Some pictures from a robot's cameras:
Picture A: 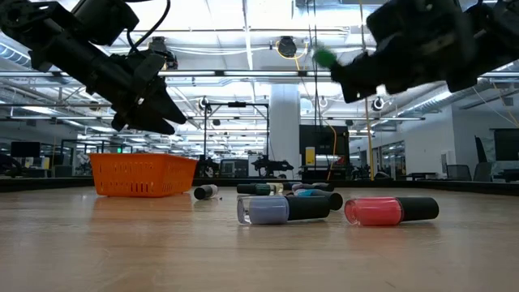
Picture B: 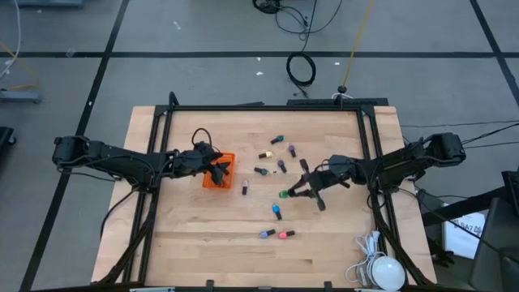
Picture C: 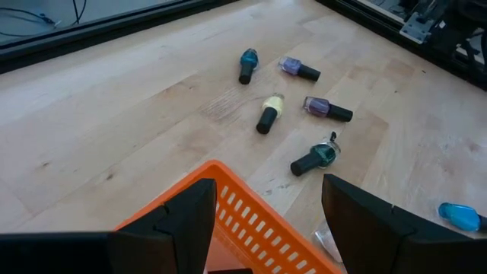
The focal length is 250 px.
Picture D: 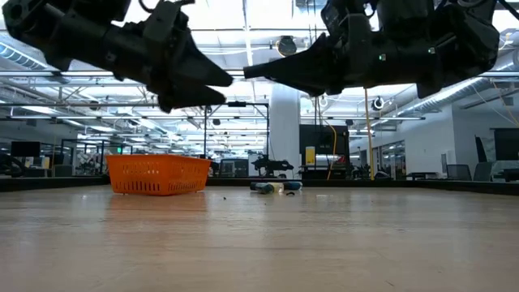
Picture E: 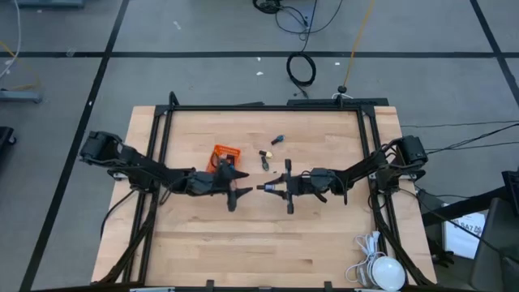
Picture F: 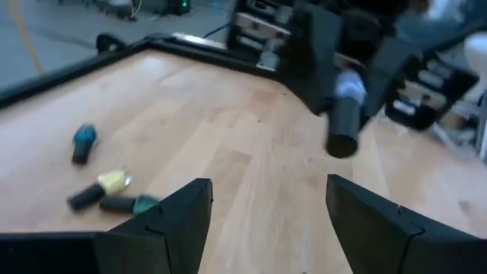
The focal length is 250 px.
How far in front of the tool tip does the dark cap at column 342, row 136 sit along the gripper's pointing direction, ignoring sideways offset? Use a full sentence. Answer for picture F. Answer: For the fingertips to be even with the dark cap at column 342, row 136, the arm must advance 0.9 cm.
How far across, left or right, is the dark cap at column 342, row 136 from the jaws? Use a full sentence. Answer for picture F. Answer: The arm's lateral step to align the jaws with the dark cap at column 342, row 136 is 3.4 cm to the right.
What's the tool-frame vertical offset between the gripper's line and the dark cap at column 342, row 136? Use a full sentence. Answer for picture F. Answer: The up/down move of the end effector in its own frame that lines it up with the dark cap at column 342, row 136 is 1.9 cm up.
